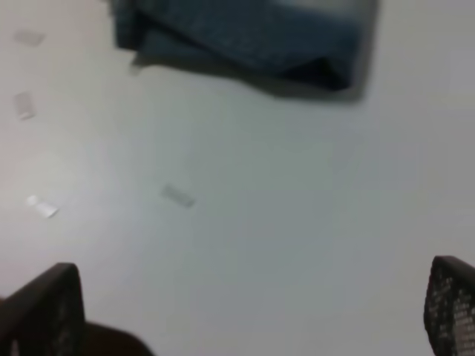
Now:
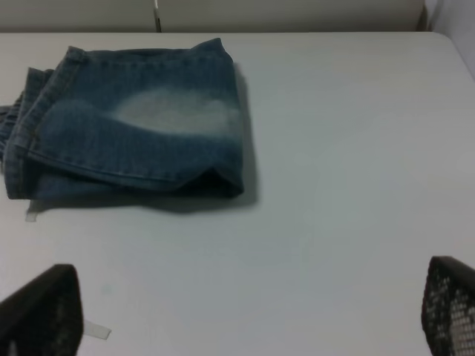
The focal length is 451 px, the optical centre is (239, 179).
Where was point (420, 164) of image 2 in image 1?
out of view
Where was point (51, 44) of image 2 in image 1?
out of view
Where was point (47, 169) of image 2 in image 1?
[155, 23]
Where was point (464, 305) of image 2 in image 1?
on the gripper
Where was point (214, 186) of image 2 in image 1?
[319, 75]
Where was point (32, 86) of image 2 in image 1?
out of view
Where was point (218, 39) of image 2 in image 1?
out of view
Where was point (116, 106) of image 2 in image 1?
out of view
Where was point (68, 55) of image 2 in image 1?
out of view
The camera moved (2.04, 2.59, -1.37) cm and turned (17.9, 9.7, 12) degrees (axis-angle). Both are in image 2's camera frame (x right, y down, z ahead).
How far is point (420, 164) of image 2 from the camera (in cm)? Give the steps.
Same point in image 1: out of view, so can't triangulate
Depth ~ 50.9 cm
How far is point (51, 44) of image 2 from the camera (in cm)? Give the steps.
Same point in image 1: out of view, so can't triangulate
Depth ~ 63.7 cm
